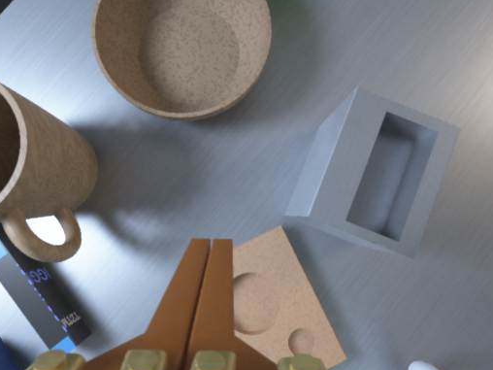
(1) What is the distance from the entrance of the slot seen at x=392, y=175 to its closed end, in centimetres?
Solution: 2 cm
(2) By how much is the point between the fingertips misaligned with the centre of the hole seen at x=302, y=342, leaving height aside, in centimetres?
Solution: 9 cm
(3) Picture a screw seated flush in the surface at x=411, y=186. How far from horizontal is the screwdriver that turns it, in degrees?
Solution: 0°
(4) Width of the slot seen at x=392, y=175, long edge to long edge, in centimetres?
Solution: 3 cm
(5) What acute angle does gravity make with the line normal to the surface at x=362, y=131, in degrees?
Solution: 0°
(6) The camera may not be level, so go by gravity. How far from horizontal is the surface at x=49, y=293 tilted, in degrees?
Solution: 90°
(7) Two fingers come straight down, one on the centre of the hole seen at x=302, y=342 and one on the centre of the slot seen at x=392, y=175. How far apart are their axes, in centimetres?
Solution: 11 cm
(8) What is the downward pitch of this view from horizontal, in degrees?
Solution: 85°
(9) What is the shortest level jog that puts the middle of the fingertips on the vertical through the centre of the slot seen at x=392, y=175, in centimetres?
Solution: 10 cm
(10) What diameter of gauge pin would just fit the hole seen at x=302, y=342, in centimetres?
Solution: 2 cm
